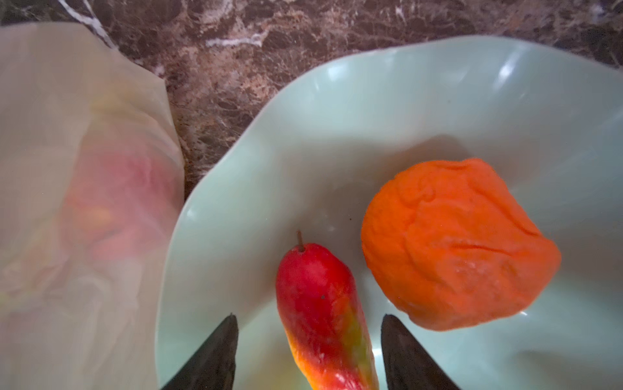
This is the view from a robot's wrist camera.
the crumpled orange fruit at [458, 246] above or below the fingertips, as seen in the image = above
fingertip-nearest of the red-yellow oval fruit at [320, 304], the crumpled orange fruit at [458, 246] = red-yellow oval fruit
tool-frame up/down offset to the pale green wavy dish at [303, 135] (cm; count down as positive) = -6.8
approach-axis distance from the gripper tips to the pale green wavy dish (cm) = 3.7
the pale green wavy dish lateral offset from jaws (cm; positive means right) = -0.3
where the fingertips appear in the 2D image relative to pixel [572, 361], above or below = above
